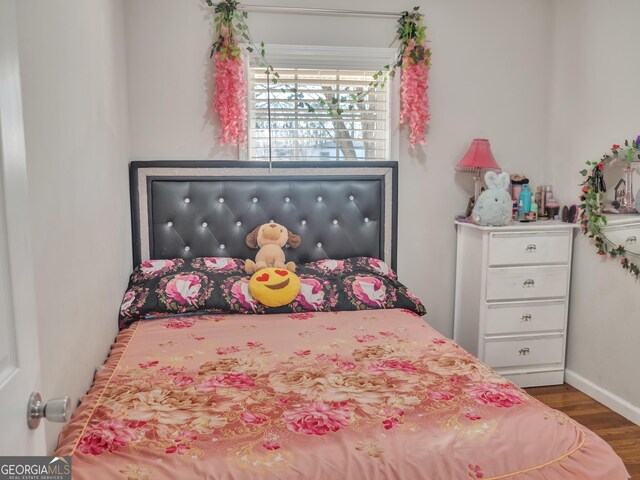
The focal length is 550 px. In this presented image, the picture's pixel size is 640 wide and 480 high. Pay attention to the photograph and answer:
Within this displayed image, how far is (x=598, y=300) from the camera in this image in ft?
10.7

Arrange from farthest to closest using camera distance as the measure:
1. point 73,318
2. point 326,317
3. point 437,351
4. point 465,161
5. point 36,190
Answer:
point 465,161
point 326,317
point 437,351
point 73,318
point 36,190

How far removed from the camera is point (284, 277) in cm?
298

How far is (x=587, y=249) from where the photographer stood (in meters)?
3.33

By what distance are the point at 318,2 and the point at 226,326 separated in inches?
80.6

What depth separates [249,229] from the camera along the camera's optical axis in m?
3.42

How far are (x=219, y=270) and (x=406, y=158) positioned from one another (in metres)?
1.39

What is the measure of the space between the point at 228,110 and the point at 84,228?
1391mm

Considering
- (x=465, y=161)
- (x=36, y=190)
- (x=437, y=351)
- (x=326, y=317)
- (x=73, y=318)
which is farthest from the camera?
(x=465, y=161)

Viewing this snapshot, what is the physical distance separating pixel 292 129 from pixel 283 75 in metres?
0.33

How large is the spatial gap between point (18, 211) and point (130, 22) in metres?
2.71

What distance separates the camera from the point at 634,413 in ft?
9.63

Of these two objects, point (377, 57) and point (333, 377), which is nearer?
point (333, 377)

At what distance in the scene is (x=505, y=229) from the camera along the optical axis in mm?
3246

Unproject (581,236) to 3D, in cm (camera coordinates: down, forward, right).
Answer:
(-2, 337, 159)

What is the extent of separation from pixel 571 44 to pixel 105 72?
2761 mm

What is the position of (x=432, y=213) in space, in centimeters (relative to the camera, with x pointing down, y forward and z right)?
(-17, 365, 74)

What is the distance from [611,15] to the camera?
123 inches

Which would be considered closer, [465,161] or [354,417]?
[354,417]

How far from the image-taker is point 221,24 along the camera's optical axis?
3.26 meters

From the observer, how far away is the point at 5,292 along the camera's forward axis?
86cm

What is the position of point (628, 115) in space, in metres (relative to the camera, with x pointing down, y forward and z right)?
(-0.67, 3.00, 1.67)

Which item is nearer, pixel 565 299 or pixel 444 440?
pixel 444 440
